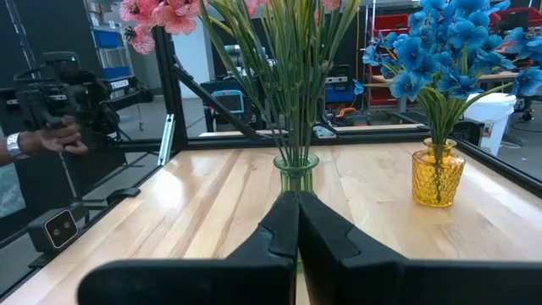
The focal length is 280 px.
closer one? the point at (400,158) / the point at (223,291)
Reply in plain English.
The point at (223,291), by the look of it.
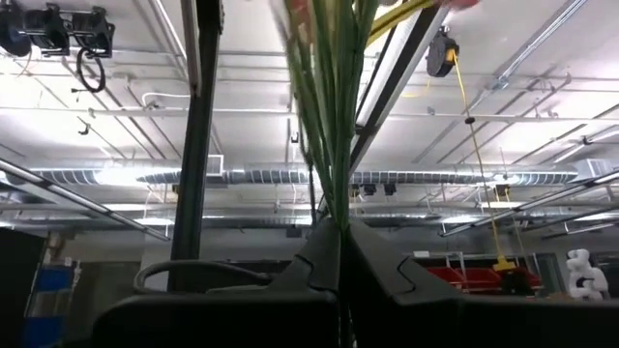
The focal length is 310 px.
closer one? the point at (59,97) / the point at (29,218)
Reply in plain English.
The point at (59,97), by the look of it.
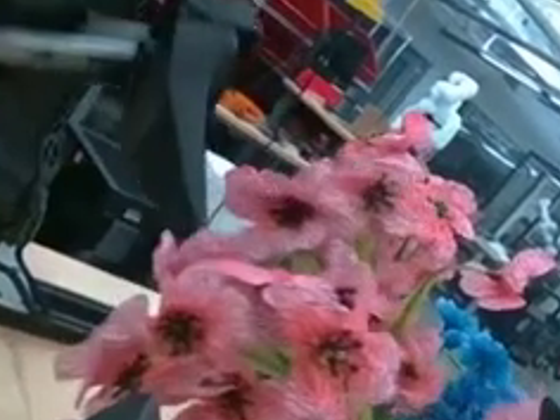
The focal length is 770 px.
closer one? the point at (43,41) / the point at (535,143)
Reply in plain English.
The point at (43,41), by the look of it.
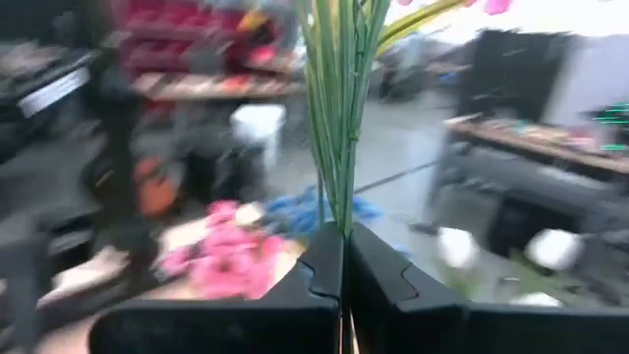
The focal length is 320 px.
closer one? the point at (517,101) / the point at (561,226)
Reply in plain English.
The point at (561,226), by the look of it.
